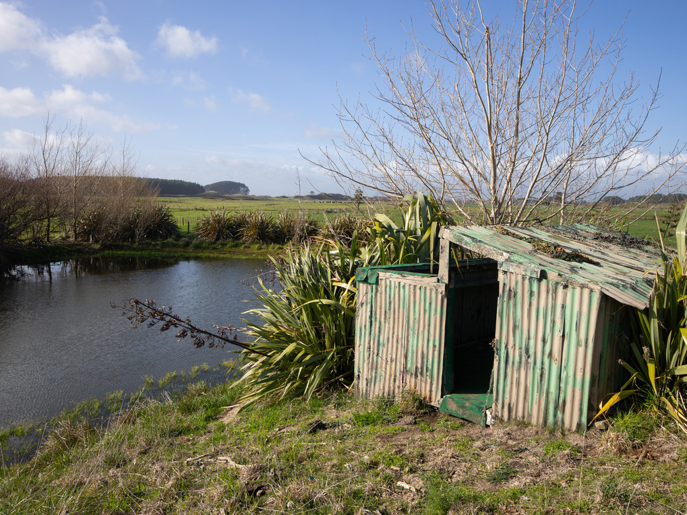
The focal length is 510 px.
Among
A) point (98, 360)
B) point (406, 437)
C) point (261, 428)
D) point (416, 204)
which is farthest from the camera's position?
point (98, 360)

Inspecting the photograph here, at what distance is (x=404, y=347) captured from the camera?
18.0 feet

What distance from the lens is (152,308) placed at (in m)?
6.67

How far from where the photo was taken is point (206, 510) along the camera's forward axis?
12.1ft

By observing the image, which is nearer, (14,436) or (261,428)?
(261,428)

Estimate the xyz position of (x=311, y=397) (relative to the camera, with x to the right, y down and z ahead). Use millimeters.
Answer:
(-389, 1742, 6313)

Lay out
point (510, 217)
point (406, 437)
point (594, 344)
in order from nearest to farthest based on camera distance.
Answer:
1. point (594, 344)
2. point (406, 437)
3. point (510, 217)

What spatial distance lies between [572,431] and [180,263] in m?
23.3

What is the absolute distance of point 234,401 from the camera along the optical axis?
735cm

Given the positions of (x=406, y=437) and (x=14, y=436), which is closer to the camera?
(x=406, y=437)

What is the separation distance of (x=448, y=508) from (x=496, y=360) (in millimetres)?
1560

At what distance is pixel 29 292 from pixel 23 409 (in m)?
11.0

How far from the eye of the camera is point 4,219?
22805 mm

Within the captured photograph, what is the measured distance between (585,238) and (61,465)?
6.49 metres

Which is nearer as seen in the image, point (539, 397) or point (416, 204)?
point (539, 397)

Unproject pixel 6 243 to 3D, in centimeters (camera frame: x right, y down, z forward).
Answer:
(-1494, -64, 2308)

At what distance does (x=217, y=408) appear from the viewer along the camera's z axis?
7112 mm

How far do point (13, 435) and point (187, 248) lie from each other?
2232 centimetres

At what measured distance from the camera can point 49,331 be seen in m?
12.7

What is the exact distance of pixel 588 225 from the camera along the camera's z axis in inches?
271

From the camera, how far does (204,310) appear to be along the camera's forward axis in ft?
47.5

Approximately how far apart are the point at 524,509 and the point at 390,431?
1.81m

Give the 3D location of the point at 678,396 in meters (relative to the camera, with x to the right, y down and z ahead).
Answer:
(2.66, 1.10, 3.90)
